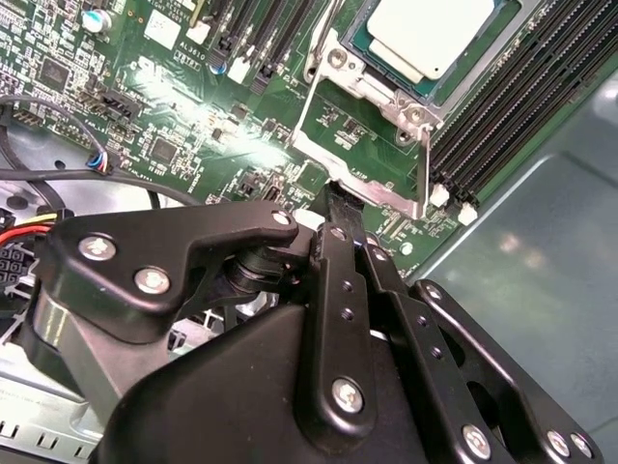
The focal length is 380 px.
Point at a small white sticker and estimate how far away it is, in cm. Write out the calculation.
Position in the image: (161, 29)
Endpoints: (149, 22), (177, 38)
Apparent size = √((177 - 149)² + (38 - 22)²) = 32 px
Real size ≈ 1.4 cm
Depth = focal length · real size / apparent size = 380 · 1.4 / 32 = 16.6 cm
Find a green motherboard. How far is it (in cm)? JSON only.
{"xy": [189, 130], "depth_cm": 19.3}
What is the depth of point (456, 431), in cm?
6.6
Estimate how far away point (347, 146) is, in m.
0.198
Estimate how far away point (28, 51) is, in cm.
17.3
